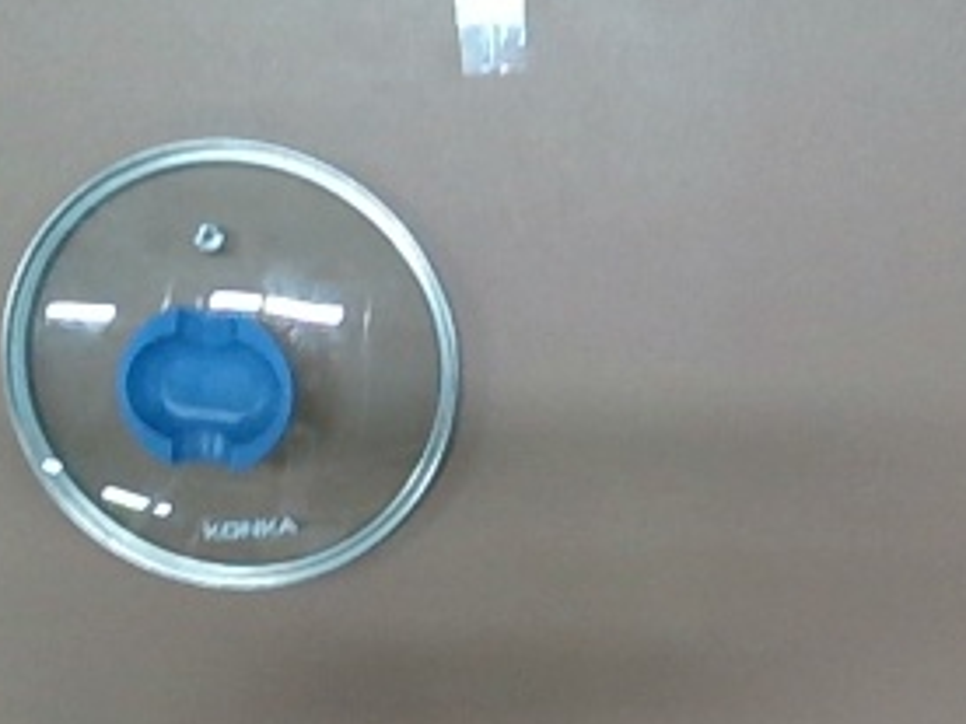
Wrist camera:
lens-to-cloth @ (484, 29) distance: 497 mm.
the lid @ (232, 365) width, estimated: 172 mm.
